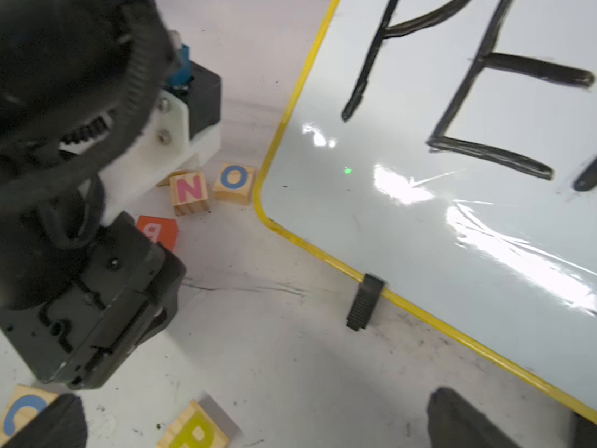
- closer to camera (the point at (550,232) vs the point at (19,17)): the point at (19,17)
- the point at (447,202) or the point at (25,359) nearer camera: the point at (25,359)
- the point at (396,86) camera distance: 24.8 cm
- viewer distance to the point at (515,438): 23.9 cm
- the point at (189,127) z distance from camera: 17.9 cm
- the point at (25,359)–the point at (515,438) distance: 26.4 cm
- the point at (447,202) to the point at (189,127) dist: 16.3 cm
